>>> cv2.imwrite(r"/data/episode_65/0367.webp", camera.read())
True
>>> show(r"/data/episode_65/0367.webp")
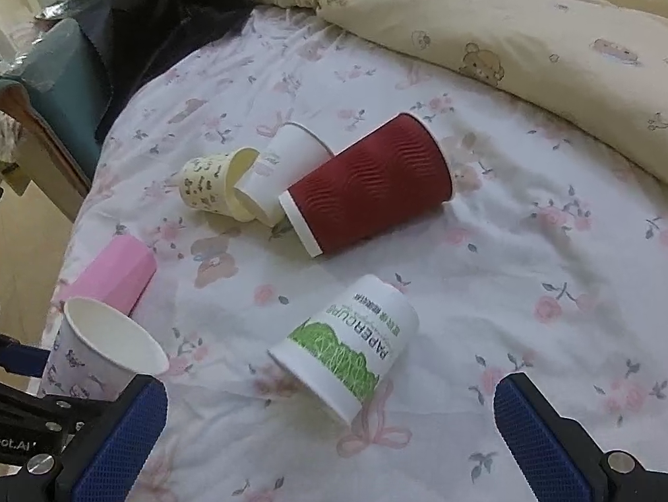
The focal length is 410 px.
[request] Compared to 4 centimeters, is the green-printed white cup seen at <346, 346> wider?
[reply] Yes
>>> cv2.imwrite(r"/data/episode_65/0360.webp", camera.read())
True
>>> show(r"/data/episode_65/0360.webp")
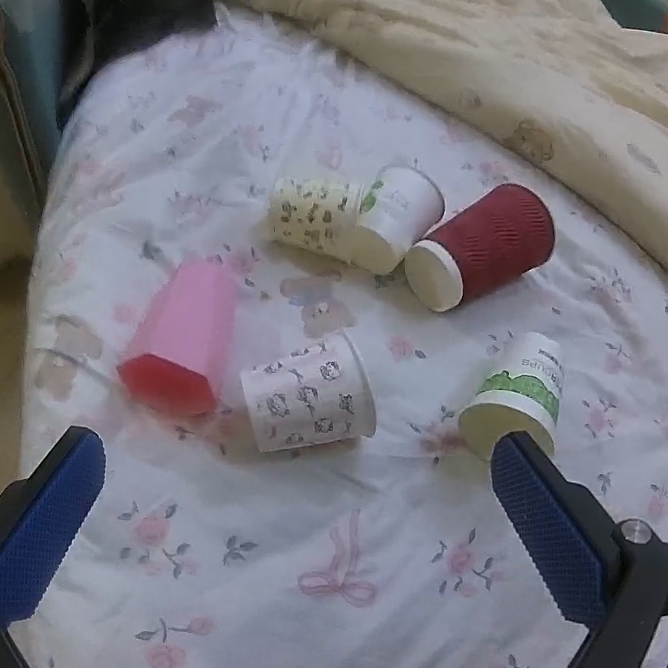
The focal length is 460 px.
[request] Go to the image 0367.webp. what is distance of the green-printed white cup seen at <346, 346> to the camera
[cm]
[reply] 22.8 centimeters
